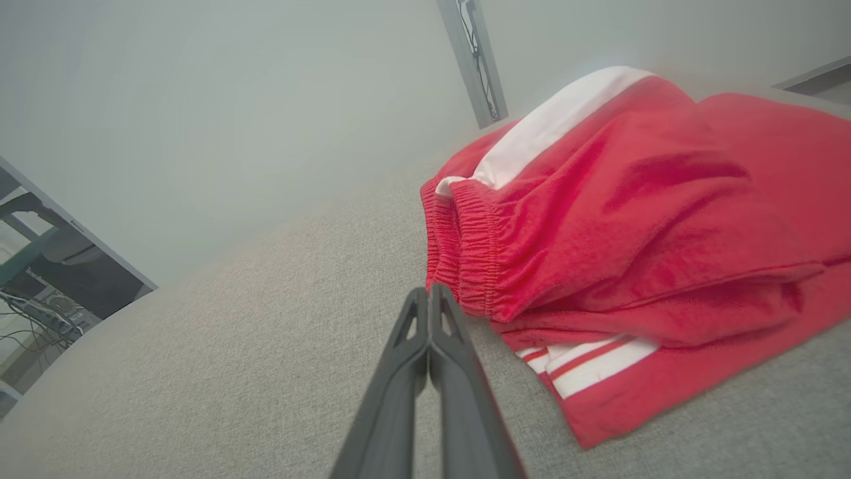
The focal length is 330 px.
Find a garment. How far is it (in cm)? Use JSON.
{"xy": [631, 226], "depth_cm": 14.1}
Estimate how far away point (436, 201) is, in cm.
19.7
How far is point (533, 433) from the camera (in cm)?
14.0
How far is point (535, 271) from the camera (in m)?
0.157
